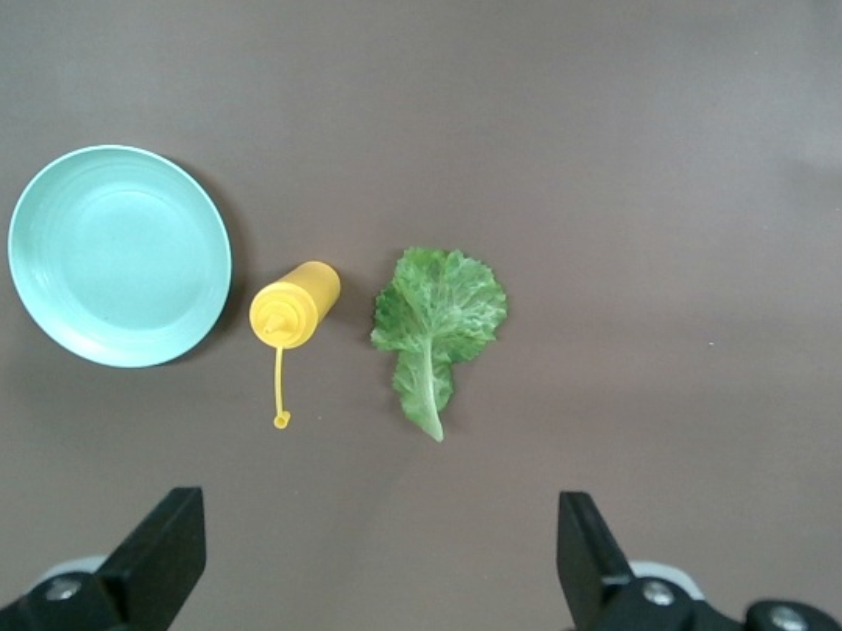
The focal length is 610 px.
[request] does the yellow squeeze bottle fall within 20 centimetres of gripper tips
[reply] no
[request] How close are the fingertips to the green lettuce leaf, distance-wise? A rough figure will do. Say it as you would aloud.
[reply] thirty-eight centimetres
